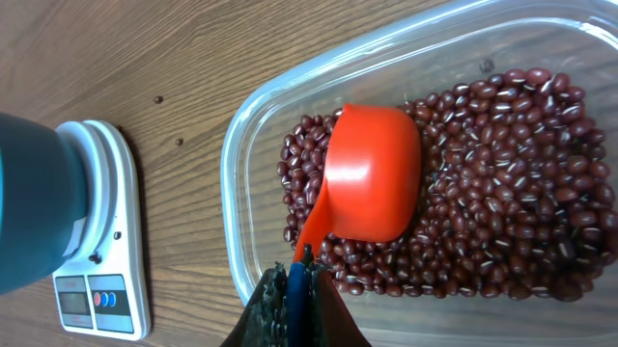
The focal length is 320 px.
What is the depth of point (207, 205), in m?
0.26
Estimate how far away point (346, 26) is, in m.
0.20
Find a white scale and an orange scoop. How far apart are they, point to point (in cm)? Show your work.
White scale: pixel (99, 282), depth ≈ 30.3 cm
Orange scoop: pixel (363, 208), depth ≈ 13.0 cm
Gap in the image plane ≈ 24.3 cm
Depth gap = 30.3 - 13.0 = 17.3 cm
Distance = √(gap in the image plane² + depth gap²) = √(24.3² + 17.3²) = 29.8 cm
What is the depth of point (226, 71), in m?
0.26
